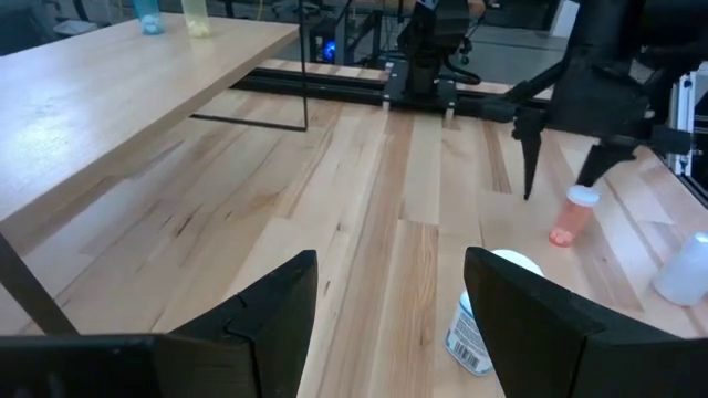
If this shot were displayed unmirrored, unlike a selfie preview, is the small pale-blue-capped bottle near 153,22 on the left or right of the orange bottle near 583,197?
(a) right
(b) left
b
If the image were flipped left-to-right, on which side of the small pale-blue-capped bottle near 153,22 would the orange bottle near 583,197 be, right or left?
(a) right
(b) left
b
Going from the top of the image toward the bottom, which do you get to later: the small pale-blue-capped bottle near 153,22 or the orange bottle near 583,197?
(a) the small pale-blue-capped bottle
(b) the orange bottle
b
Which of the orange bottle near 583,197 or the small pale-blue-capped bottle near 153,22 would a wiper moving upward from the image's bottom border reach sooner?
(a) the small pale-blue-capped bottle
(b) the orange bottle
b
